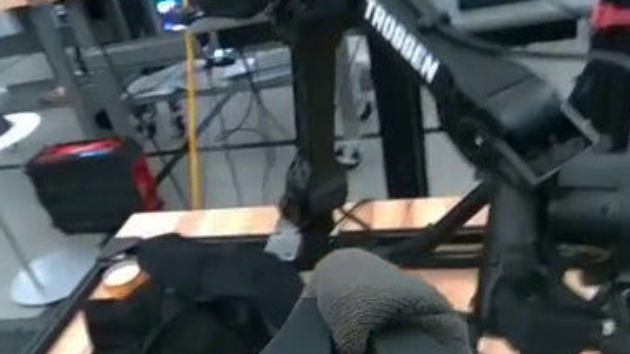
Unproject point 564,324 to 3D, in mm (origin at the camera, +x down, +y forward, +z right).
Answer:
(100, 359, 167)

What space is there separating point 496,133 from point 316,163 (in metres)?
0.300

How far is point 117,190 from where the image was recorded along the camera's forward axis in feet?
7.688

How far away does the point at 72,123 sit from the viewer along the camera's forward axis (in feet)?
10.232

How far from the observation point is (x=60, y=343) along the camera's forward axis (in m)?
0.737

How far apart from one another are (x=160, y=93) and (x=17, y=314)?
3.952 ft

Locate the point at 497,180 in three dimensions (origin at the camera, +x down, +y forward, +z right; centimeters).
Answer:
(0.3, 40.9, 13.6)

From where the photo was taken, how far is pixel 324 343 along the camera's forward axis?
8.1 cm

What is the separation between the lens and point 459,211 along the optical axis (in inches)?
27.91

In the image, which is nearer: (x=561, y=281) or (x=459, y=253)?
(x=561, y=281)

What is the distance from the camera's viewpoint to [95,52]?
2.588 m

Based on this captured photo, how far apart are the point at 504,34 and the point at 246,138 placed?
225.7 centimetres

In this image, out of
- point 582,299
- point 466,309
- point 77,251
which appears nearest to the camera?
point 582,299

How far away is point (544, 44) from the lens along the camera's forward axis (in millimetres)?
1049

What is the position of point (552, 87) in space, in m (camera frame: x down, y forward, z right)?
(-0.067, 0.422, 0.179)

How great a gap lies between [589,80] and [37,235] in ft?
8.729

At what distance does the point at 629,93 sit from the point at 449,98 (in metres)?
0.266

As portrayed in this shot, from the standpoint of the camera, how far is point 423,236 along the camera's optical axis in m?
0.745

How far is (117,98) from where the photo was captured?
2.708 metres

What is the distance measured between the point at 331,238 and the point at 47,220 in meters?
2.417

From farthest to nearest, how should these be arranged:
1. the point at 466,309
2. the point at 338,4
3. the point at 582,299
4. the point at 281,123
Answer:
the point at 281,123 > the point at 466,309 > the point at 338,4 > the point at 582,299

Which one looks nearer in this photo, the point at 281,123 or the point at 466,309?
the point at 466,309

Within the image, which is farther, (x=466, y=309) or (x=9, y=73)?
(x=9, y=73)
